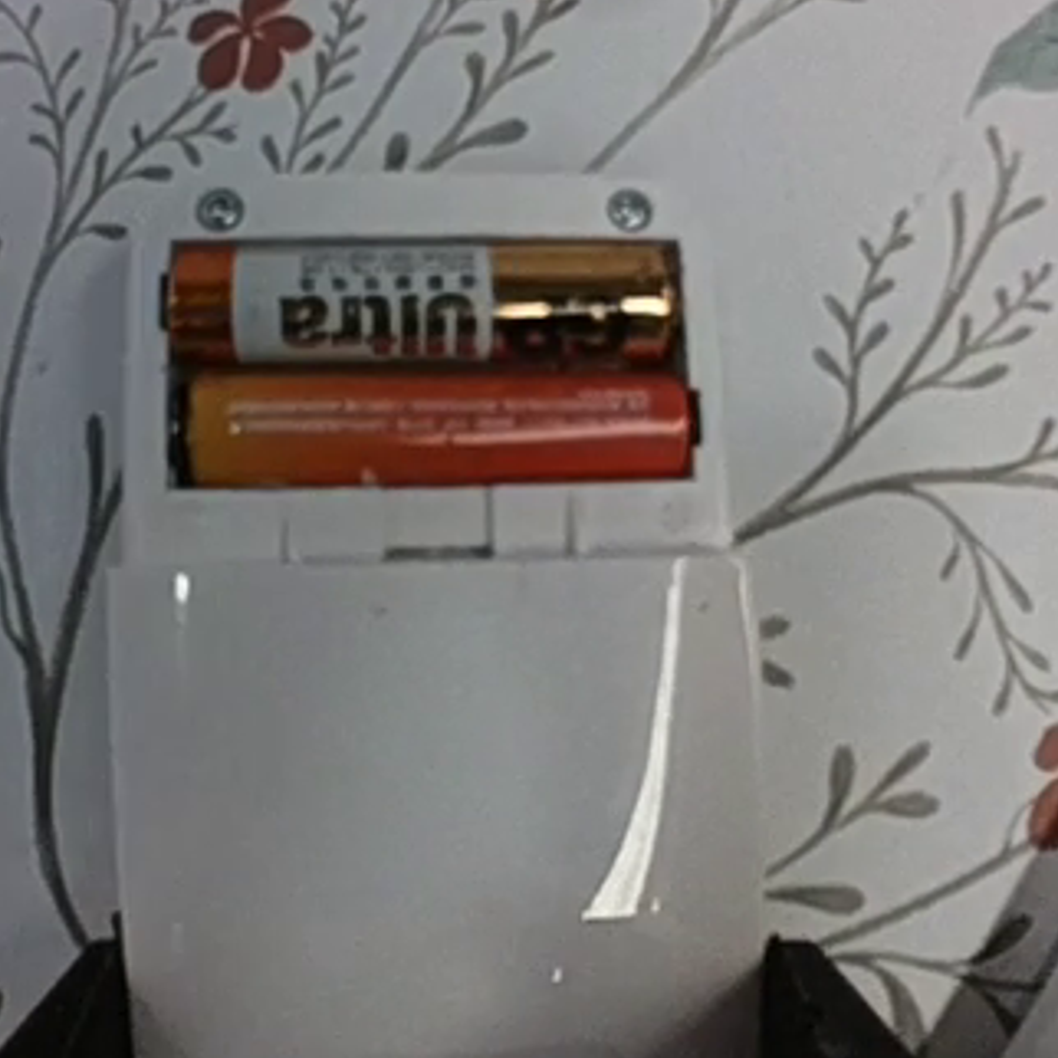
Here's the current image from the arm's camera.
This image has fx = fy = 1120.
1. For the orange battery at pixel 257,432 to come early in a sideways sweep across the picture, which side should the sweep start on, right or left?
left
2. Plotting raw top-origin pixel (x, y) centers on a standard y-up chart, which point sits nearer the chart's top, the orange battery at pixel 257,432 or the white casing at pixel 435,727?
the white casing
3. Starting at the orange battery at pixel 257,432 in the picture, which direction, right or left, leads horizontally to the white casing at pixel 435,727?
right
